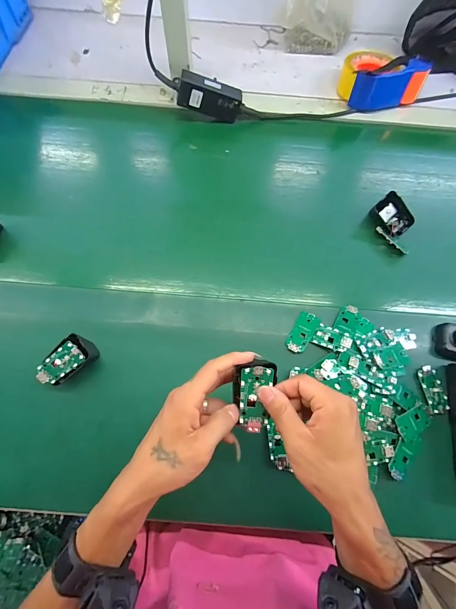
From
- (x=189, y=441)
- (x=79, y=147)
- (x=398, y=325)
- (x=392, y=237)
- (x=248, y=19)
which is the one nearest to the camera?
(x=189, y=441)

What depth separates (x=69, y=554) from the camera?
0.837ft

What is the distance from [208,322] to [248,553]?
0.310 m

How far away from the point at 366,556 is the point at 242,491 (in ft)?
0.588

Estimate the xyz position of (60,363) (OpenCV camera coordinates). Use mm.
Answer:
(-219, 78, 392)

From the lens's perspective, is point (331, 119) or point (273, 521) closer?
point (273, 521)

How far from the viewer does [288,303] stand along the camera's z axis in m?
0.464

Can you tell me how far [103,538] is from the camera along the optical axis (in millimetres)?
253

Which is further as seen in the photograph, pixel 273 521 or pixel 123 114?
pixel 123 114

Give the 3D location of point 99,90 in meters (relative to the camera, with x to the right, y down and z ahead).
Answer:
(-0.261, -0.436, 0.610)

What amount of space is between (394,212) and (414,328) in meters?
0.199

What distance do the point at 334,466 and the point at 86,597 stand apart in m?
0.234

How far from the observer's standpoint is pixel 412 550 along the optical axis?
2.403 ft

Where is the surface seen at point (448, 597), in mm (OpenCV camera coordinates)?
(738, 979, 1000)

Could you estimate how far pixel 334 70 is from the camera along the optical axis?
2.166ft

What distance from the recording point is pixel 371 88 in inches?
22.88

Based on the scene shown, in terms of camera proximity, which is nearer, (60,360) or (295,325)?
(60,360)

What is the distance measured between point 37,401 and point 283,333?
356 mm

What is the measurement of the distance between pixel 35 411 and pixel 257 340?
32.1 centimetres

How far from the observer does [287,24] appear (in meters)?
0.720

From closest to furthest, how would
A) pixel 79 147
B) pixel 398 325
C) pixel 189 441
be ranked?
pixel 189 441 → pixel 398 325 → pixel 79 147

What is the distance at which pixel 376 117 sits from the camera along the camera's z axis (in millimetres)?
617

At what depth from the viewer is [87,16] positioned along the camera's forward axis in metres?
0.702
